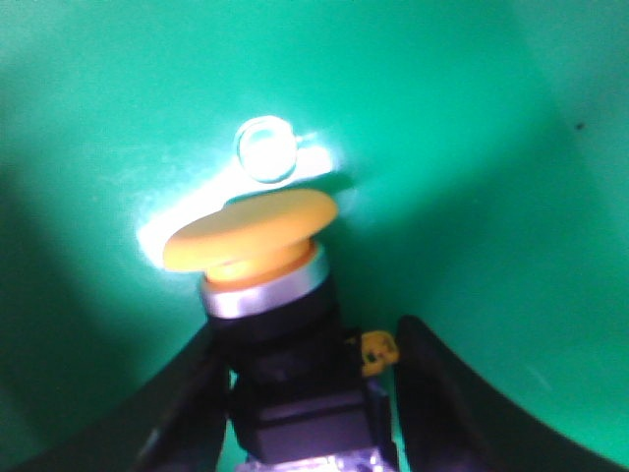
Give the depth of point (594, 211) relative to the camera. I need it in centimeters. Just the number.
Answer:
12.3
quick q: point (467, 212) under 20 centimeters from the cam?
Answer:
yes
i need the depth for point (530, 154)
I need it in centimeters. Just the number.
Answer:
12.1
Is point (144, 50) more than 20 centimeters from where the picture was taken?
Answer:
no
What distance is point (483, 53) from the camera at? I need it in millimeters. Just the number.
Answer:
117
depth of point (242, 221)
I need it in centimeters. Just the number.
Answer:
10.7
